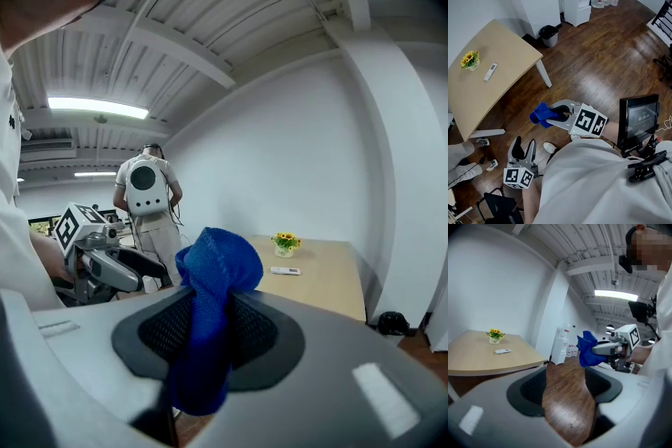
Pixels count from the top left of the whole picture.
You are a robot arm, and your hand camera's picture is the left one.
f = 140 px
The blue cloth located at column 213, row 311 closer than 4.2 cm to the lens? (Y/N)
N
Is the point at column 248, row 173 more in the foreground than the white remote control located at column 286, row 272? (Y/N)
N
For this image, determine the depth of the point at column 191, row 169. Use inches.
Roughly 83.8 in.
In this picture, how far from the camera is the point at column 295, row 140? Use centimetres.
The depth is 113.9 cm.
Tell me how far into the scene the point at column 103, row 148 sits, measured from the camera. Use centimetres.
Depth: 242.9 cm.
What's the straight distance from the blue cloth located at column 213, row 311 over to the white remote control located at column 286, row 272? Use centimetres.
About 70.2 cm.
